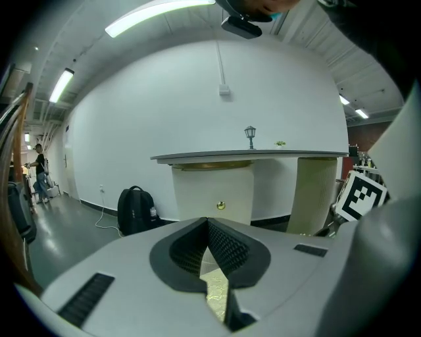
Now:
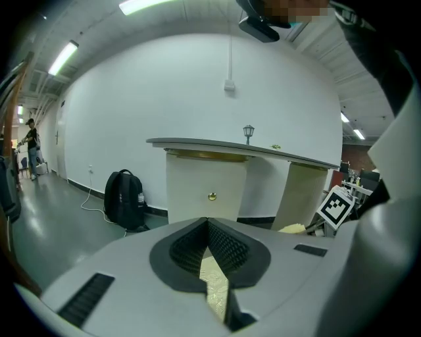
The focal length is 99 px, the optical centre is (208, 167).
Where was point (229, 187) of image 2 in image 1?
[238, 194]
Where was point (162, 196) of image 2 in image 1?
[174, 208]
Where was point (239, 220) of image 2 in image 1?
[252, 223]
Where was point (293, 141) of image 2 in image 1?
[296, 134]
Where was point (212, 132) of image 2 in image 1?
[214, 139]
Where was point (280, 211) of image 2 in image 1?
[294, 208]
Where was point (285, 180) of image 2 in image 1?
[295, 176]
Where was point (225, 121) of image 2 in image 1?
[225, 126]
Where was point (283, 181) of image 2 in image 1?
[293, 178]
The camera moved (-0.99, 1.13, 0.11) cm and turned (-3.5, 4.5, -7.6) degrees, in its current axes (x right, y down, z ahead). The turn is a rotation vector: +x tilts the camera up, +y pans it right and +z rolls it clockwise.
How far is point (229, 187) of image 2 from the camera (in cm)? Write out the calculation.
Match in image 1: (238, 194)
Lens distortion: small
Corrected for the turn = (238, 194) rotated by (3.5, -4.5, 7.6) degrees = (226, 190)
Shift in x = 226 - 229 = -3 px, too small to triangulate
Depth by eye ≈ 35.2 cm
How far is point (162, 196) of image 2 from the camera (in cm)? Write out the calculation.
Match in image 1: (174, 208)
Lens distortion: small
Corrected for the turn = (174, 208) rotated by (3.5, -4.5, 7.6) degrees = (161, 197)
Shift in x = 161 - 162 = -1 px, too small to triangulate
Depth by eye ≈ 90.3 cm
